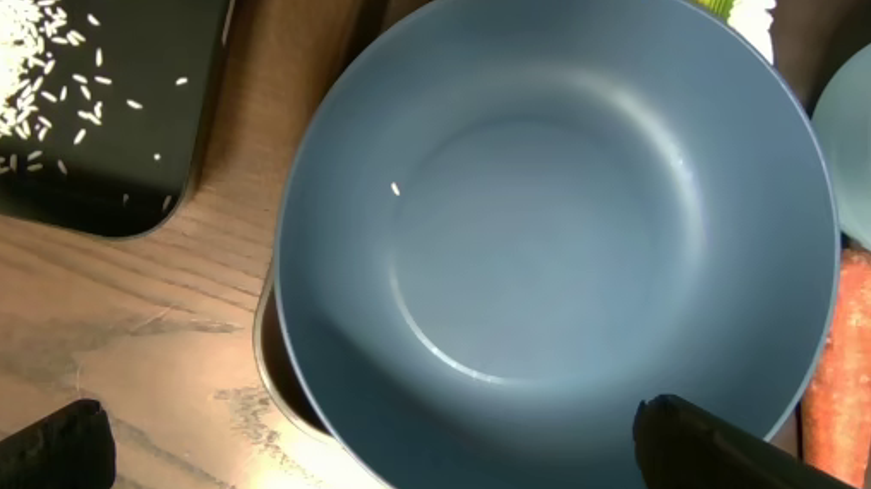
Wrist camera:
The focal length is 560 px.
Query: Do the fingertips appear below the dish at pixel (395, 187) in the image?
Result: yes
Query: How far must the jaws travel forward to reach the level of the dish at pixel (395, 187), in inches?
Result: about 5.9 inches
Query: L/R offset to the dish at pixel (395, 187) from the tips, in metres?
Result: 0.011 metres to the right
